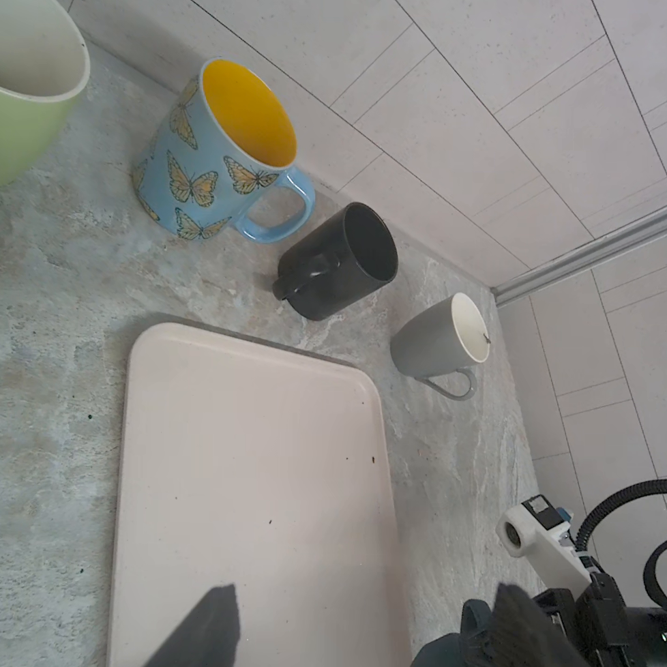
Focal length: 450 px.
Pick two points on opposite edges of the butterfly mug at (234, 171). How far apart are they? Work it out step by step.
Real span ≈ 13.0 cm
Opposite edges: (190, 240), (279, 101)
Span in pixels = √((279 − 190)² + (240 − 101)²) = 165 px
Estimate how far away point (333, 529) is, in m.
0.419
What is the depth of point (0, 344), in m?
0.276
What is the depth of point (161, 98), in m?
0.433
